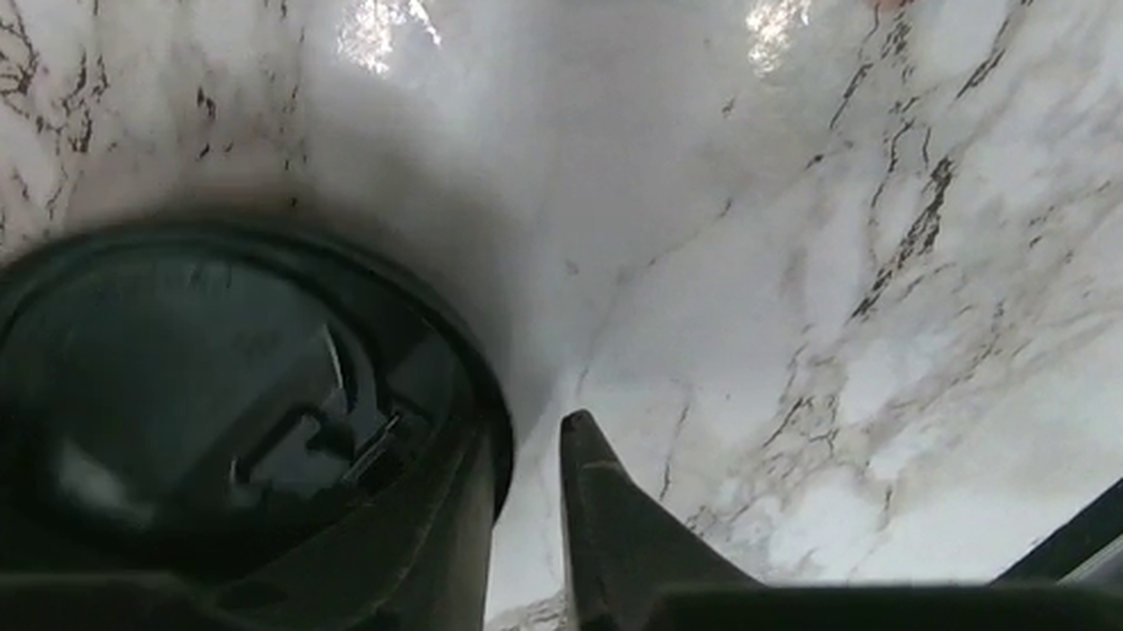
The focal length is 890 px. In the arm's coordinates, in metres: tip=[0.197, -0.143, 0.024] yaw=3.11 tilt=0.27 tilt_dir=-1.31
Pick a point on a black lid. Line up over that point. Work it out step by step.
Black lid: pixel (182, 396)
Where the gripper would land: (535, 374)
Offset right in the image ≈ -0.059 m
Offset up in the image ≈ 0.004 m
Image right, in the arm's axes = (cos(yaw), sin(yaw)) = (cos(3.11), sin(3.11)) = (-1.000, 0.032)
Image up, in the arm's axes = (-sin(yaw), cos(yaw)) = (-0.032, -1.000)
Move = offset right · image right + offset up · image up = -0.059 · (-1.000, 0.032) + 0.004 · (-0.032, -1.000) = (0.059, -0.006) m
New position = tip + move = (0.197, -0.143) + (0.059, -0.006) = (0.256, -0.149) m
Distance to move = √(0.059² + (-0.006)²) = 0.059 m
Lined up already (within 0.02 m)? 0.059 ≥ 0.02, so no
